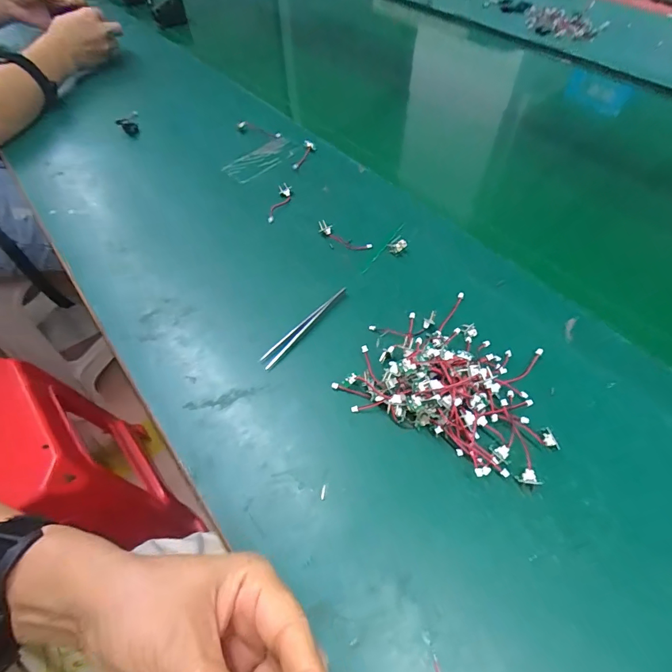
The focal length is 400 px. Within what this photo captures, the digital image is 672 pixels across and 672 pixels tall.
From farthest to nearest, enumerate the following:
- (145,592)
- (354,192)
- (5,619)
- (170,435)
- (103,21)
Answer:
(103,21), (354,192), (170,435), (5,619), (145,592)

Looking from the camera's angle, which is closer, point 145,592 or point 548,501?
point 145,592

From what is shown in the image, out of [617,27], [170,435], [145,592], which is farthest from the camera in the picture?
[617,27]

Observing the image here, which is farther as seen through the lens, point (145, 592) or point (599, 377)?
point (599, 377)

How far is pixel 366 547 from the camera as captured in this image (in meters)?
0.258

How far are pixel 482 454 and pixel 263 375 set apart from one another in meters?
0.179

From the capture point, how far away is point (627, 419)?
0.309 m

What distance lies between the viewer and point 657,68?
2.632ft

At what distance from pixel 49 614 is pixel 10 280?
0.889 metres

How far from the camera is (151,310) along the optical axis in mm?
385

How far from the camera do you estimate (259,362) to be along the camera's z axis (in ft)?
1.120

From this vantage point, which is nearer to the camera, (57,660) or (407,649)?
(407,649)

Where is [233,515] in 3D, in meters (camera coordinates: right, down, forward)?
(-0.070, 0.122, 0.273)

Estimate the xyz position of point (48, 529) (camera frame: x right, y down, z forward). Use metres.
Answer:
(-0.174, 0.117, 0.244)

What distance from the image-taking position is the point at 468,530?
0.264 metres

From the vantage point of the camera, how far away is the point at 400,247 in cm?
41.6

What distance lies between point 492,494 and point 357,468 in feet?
0.306

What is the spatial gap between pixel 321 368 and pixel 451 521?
0.148 m

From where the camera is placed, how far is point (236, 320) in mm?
381

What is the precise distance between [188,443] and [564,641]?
0.885 feet

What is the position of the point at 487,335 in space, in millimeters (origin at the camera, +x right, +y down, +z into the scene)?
(132, -1, 353)

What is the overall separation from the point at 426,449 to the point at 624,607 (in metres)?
0.142

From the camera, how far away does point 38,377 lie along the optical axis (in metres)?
0.782
